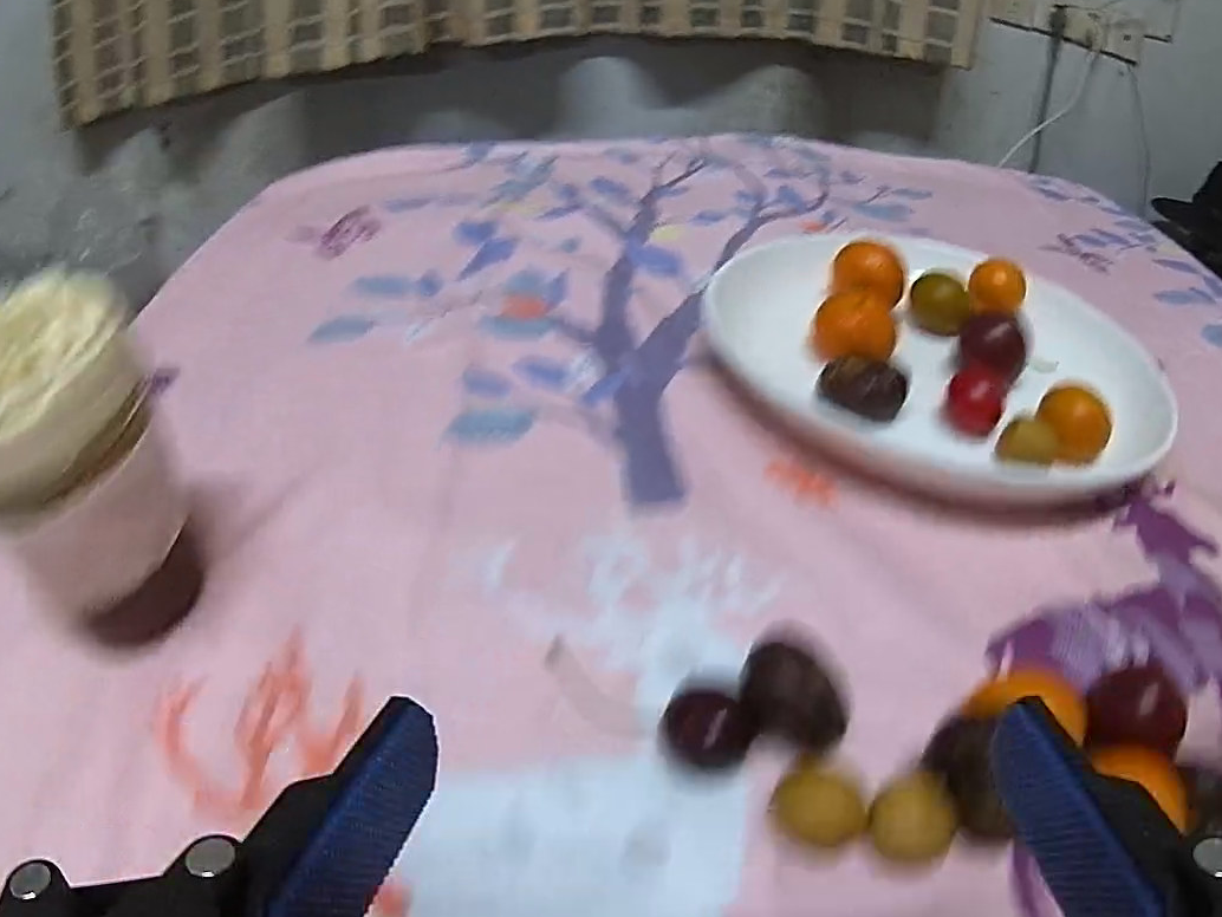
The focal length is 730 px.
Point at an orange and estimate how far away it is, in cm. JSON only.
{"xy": [864, 267], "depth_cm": 39.0}
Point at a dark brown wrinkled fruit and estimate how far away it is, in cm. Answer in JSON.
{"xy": [792, 700], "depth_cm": 19.5}
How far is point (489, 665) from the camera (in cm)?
22.2
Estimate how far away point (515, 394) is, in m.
0.332
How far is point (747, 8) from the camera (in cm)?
87.0
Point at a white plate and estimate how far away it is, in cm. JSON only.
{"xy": [759, 305], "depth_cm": 38.8}
